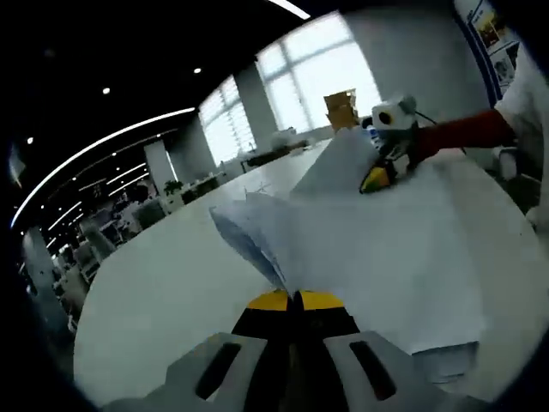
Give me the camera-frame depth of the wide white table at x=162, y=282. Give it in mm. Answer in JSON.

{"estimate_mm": 210}

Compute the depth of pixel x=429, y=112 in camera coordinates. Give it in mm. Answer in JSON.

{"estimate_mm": 1500}

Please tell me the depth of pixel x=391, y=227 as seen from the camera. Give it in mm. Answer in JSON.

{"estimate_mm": 176}

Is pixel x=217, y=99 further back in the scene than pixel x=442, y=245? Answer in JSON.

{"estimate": true}

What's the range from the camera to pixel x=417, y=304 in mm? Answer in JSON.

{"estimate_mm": 85}

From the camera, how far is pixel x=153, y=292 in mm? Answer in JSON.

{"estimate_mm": 189}

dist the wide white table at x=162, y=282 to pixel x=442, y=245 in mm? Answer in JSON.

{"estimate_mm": 359}

